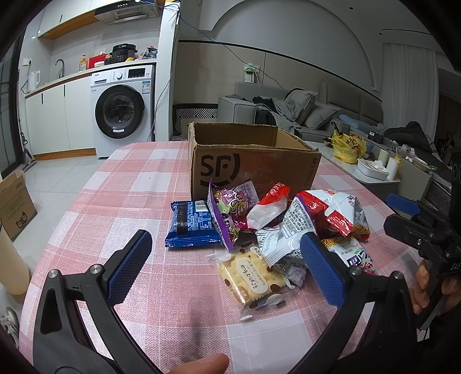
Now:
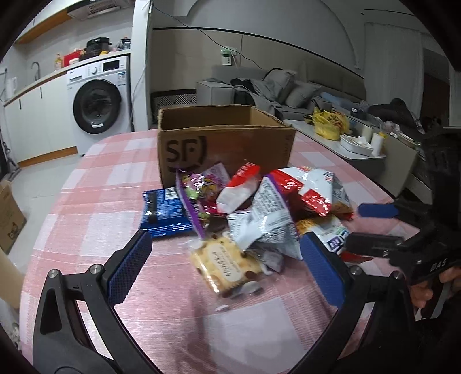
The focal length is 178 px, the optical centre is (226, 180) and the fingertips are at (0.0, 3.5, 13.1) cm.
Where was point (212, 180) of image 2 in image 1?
[243, 197]
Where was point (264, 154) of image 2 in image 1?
[291, 176]
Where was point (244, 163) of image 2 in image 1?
[275, 183]
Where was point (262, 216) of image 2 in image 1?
[292, 233]
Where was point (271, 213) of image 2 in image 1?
[301, 231]
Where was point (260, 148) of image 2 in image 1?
[288, 170]
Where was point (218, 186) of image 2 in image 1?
[247, 203]
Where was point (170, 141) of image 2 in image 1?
[205, 156]
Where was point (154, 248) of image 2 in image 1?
[181, 257]
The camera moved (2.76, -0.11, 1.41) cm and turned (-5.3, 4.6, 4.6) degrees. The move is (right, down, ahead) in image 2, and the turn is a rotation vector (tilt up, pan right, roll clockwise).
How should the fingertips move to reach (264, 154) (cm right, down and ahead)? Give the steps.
Same point in image 1: (291, 176)
Lens distortion: too large to triangulate
Depth ≈ 36.1 cm
Right of the camera ≈ 7.9 cm
Down from the camera ≈ -5.4 cm
From the fingertips = (right, down, depth) − fingertips = (7.9, -5.4, 36.1) − (0.0, 3.5, 13.1) = (7.9, -8.9, 23.0) cm
Would the fingertips close on that exact spot? no
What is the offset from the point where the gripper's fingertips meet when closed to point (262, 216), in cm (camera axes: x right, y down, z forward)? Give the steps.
Same point in image 1: (292, 233)
Lens distortion: too large to triangulate
Depth ≈ 20.1 cm
Right of the camera = (x − centre x) × depth / focal length = (262 − 226) × 20.1 / 178 = 4.1 cm
Down from the camera = (y − centre y) × depth / focal length = (216 − 180) × 20.1 / 178 = 4.1 cm
From the fingertips = (right, down, depth) − fingertips = (4.1, 4.1, 20.1) − (0.0, 3.5, 13.1) = (4.1, 0.6, 7.0) cm
Would the fingertips close on that exact spot? no
